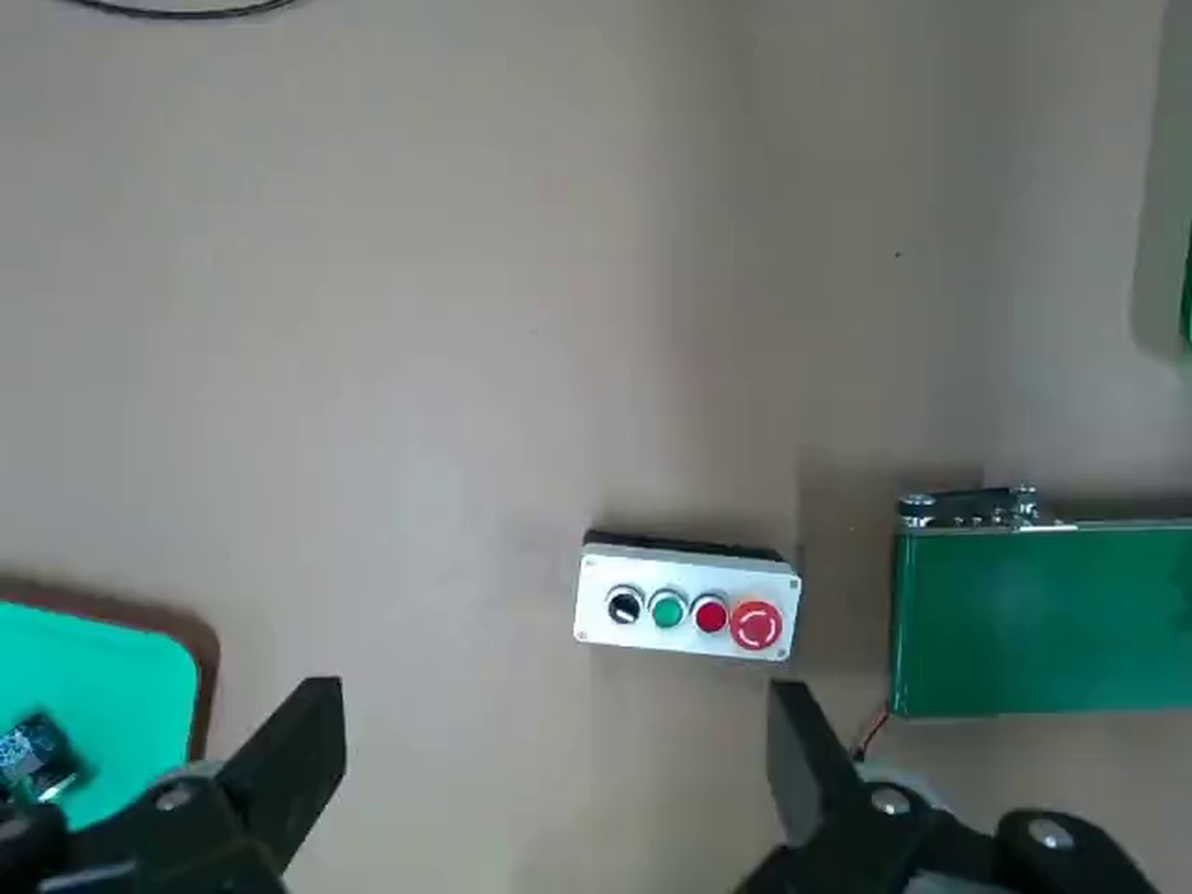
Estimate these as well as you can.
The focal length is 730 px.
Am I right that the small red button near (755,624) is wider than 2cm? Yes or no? Yes
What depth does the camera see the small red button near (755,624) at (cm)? The depth is 53.9cm.
